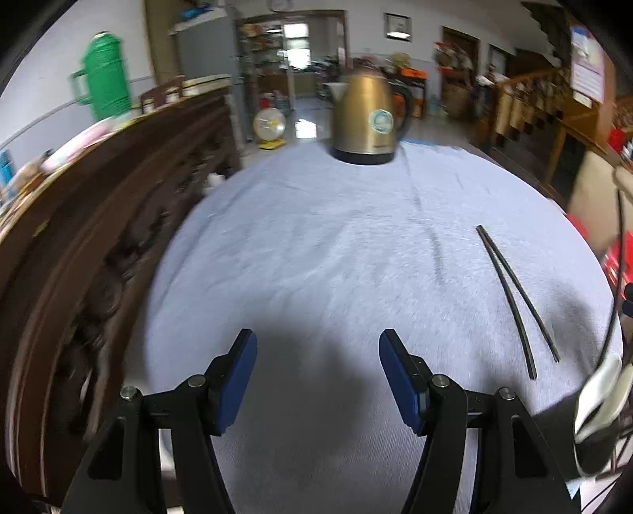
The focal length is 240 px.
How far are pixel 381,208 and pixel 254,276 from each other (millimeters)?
About 218 millimeters, straight-line.
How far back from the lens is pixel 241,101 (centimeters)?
Maybe 207 centimeters.
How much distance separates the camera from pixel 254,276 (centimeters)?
28 centimeters.
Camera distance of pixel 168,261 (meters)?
Roughly 0.32 meters.
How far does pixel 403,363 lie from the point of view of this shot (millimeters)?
Roughly 85 millimeters from the viewpoint.
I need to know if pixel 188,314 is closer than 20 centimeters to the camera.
No.
